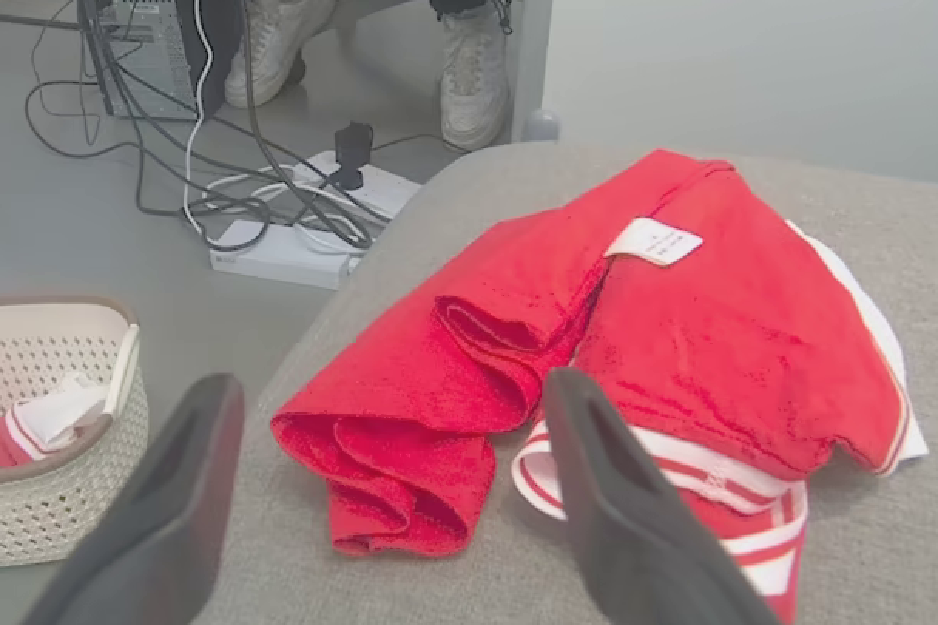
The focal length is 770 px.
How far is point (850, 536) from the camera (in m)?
0.24
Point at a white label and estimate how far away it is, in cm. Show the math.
Pixel: (656, 241)
Endpoints: (618, 235), (692, 249)
Apparent size = √((692 − 618)² + (249 − 235)²) = 75 px
Physical size ≈ 2.8 cm
Depth = focal length × physical size ÷ apparent size = 770 × 2.8 ÷ 75 = 28.7 cm
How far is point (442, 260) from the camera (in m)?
0.40
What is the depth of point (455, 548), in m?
0.25
